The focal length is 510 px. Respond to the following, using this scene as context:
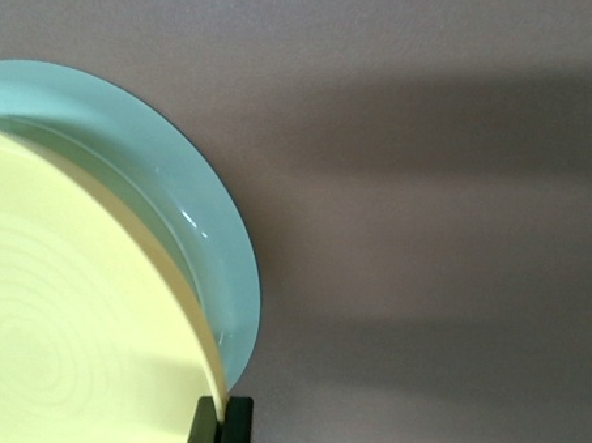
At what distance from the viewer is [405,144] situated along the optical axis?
0.171 meters

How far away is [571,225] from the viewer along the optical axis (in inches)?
6.77

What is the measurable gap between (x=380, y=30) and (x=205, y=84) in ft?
0.197

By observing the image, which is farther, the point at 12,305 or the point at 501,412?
the point at 501,412

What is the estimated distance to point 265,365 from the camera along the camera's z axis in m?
0.215

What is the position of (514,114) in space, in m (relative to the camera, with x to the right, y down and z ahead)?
(0.067, -0.033, 0.162)

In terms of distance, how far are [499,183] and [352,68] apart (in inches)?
2.41

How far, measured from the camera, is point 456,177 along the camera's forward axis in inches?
6.79

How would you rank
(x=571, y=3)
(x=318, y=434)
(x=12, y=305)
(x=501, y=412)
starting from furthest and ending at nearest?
(x=318, y=434), (x=501, y=412), (x=12, y=305), (x=571, y=3)

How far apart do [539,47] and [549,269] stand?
2.90 inches

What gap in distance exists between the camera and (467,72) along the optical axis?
0.160 meters

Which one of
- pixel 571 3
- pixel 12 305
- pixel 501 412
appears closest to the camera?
pixel 571 3

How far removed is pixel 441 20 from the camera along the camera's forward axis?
0.156 meters

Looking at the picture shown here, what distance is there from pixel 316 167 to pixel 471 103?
0.053 metres

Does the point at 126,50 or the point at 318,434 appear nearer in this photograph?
the point at 126,50

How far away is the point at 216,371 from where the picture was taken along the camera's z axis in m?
0.143

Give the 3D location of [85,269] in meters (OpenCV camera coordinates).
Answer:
(-0.068, 0.016, 0.158)

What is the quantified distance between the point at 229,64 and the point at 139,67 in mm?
33

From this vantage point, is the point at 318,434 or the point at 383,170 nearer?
the point at 383,170

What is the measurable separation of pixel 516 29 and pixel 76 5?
0.466ft

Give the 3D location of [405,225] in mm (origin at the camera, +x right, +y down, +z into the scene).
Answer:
(38, 2, 182)

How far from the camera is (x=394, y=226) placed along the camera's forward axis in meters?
0.182

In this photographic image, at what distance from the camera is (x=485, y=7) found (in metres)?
0.153
